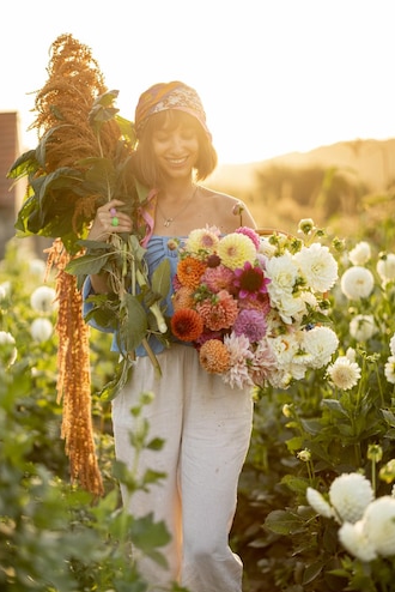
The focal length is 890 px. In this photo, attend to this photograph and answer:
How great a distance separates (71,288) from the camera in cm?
324

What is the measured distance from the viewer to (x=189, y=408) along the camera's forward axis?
114 inches

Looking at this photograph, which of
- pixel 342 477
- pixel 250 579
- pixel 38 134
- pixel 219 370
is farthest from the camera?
pixel 250 579

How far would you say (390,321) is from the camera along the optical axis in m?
4.02

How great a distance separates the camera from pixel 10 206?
1908cm

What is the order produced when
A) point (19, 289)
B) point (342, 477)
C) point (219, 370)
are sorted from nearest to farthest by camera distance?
point (342, 477) < point (219, 370) < point (19, 289)

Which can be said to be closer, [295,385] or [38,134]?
[38,134]

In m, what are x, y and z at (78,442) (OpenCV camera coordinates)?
(-0.46, 0.57, 3.45)

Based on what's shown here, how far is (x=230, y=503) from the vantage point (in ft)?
9.41

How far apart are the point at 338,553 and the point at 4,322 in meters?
2.33

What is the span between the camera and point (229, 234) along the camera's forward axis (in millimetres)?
2825

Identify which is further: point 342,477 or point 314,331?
point 314,331

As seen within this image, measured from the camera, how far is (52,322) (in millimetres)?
5339

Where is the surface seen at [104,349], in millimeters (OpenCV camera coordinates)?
(-632, 362, 6062)

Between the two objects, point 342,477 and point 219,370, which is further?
point 219,370

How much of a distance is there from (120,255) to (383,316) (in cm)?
176

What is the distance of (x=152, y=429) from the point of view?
112 inches

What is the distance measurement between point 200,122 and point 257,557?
2.25 meters

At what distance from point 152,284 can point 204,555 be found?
0.87 metres

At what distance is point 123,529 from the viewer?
5.99 feet

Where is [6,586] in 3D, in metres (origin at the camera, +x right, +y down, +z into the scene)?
(-0.34, 0.52, 1.57)

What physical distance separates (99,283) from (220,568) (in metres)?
1.00

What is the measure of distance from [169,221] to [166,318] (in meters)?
0.37
